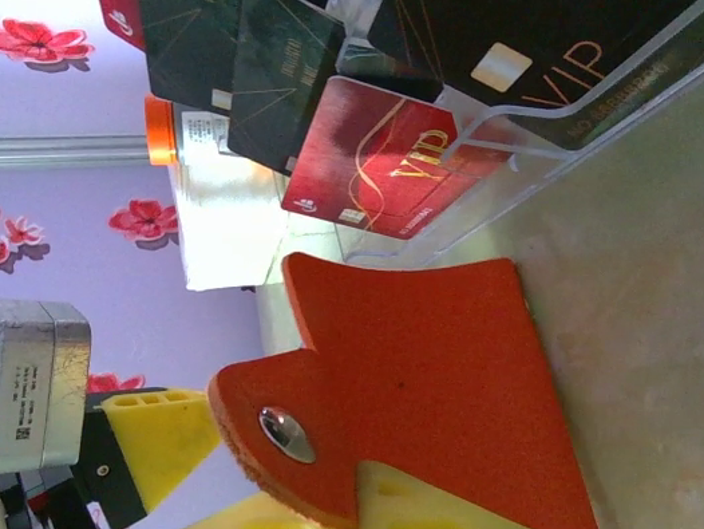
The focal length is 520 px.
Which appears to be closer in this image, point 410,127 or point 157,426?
point 410,127

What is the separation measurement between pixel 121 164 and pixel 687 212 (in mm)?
863

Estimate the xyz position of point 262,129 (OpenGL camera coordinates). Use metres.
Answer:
(-0.031, 0.046, -0.180)

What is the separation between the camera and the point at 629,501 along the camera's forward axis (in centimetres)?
11.7

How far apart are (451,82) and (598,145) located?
36 millimetres

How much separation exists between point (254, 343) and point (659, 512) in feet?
2.353

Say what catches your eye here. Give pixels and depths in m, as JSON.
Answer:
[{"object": "red VIP card", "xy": [384, 173], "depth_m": 0.165}, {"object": "card holder", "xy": [445, 381], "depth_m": 0.122}]

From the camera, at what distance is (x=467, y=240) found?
175 mm

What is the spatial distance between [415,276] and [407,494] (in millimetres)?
65

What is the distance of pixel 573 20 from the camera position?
93mm

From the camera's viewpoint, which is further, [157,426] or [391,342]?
[157,426]

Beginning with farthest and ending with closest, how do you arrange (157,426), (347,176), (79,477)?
1. (157,426)
2. (79,477)
3. (347,176)

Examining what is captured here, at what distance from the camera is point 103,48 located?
2.122ft

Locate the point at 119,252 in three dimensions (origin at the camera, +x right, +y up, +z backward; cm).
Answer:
(-35.4, 1.8, -78.6)

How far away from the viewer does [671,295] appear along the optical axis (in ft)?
0.341

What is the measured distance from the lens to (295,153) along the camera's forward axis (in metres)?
0.187

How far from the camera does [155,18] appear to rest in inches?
6.41

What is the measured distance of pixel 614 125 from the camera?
0.112 metres
